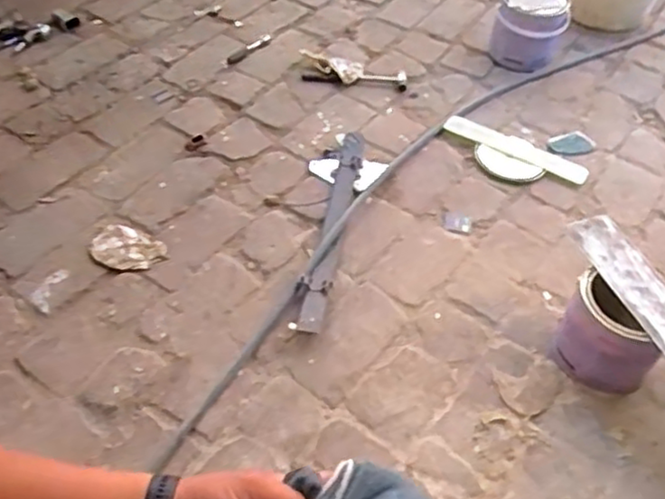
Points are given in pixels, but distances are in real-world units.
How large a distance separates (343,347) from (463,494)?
285mm

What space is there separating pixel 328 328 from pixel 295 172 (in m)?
0.400

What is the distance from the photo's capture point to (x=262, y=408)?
3.545 ft

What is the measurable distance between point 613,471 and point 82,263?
929mm

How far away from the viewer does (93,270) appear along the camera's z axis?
1223 mm

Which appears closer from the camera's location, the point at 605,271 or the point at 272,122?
the point at 605,271

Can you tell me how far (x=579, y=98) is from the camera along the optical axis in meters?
1.681

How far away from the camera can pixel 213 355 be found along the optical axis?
1130 mm

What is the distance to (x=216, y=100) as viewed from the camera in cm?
156.2

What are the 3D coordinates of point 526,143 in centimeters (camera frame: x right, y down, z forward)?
(41.8, -23.1, 154.4)

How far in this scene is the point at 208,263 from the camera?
4.154 feet

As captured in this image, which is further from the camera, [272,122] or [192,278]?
[272,122]

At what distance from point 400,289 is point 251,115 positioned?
1.785ft

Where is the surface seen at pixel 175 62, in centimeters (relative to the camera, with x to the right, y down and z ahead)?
(-37.2, -44.4, 164.9)

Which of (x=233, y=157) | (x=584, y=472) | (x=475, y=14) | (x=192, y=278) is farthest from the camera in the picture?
(x=475, y=14)

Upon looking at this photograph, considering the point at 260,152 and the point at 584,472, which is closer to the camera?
the point at 584,472

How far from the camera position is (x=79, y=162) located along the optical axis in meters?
1.398

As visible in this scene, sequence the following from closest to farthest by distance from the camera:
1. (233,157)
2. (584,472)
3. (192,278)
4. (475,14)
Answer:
(584,472) → (192,278) → (233,157) → (475,14)

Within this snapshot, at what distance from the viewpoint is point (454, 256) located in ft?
4.360

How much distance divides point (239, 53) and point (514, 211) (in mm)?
754

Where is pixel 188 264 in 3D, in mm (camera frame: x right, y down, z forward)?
(-260, 28, 1256)

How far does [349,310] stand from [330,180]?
0.320 m

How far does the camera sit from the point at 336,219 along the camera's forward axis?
4.372 feet
